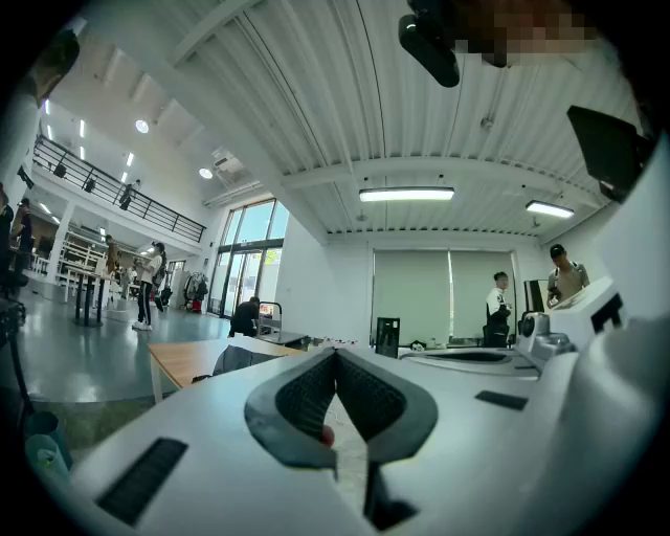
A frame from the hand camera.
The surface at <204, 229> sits 580 cm from the camera.
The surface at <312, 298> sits 367 cm from the camera.
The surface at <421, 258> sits 334 cm from the camera.
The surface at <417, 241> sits 328 cm from the camera.
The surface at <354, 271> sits 355 cm from the camera.
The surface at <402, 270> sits 340 cm from the camera.
